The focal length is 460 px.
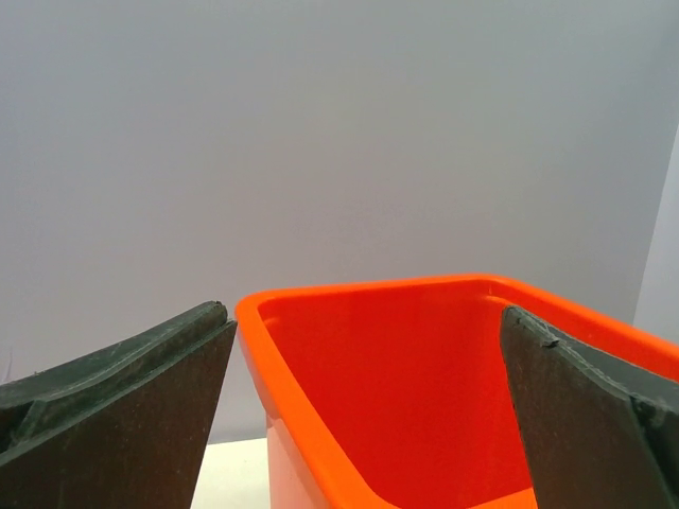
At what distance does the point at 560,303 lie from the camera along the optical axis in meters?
0.419

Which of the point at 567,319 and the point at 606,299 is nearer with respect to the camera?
the point at 567,319

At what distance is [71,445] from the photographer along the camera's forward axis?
7.7cm

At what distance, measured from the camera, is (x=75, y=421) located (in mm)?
78

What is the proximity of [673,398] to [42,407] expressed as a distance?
98mm

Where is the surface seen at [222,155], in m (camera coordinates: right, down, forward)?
(-0.168, -0.144, 0.683)

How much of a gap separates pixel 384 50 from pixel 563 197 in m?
0.438

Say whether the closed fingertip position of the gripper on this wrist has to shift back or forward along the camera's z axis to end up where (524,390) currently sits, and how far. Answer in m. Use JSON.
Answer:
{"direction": "back", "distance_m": 0.030}

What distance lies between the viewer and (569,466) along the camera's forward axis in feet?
0.292

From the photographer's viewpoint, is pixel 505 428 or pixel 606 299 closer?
pixel 505 428

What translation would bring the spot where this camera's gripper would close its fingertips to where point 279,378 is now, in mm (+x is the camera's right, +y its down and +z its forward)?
(-42, 53, 121)

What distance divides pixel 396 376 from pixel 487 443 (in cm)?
13.7

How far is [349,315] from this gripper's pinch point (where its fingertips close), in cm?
29.0

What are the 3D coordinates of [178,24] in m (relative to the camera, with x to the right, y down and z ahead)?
(-0.211, -0.304, 0.627)

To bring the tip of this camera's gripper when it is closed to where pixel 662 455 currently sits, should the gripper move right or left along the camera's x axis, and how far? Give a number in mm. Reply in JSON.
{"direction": "right", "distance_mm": 36}

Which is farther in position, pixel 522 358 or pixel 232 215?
pixel 232 215

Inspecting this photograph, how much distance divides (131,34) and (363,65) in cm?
31.5

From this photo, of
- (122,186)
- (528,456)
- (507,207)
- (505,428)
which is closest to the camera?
(528,456)

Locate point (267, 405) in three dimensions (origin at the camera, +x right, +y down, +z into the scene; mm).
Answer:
(-39, 84, 259)

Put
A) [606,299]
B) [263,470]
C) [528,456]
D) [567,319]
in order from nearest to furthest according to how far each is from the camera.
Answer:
1. [528,456]
2. [567,319]
3. [263,470]
4. [606,299]

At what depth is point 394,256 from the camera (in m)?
0.790

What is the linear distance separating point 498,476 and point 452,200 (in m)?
0.456

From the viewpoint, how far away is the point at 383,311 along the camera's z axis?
0.450 meters

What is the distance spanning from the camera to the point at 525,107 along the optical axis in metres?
0.775

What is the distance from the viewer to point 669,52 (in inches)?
32.01

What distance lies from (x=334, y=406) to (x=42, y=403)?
39.7cm

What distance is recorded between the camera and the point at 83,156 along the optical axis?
0.643m
